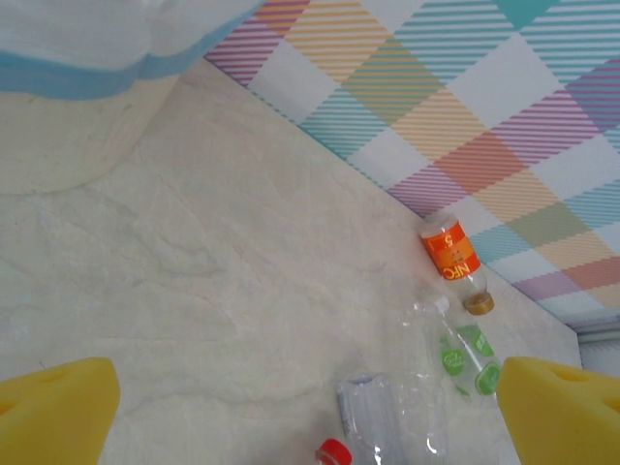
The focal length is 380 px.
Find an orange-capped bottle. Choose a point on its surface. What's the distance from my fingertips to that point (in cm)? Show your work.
Where the fingertips would meet: at (307, 377), depth ≈ 9.3 cm
Orange-capped bottle: at (450, 251), depth ≈ 54.5 cm
Forward = object depth − fingertip depth = 54.5 − 9.3 = 45.2 cm
Right of the fingertips ≈ 21.0 cm
Down from the fingertips ≈ -1.0 cm
Straight-line distance = √(forward² + right² + down²) = √(45.2² + 21.0² + (-1.0)²) = 49.9 cm
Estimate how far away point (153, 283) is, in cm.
33.7
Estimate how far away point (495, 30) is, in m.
0.380
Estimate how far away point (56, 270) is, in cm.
29.7
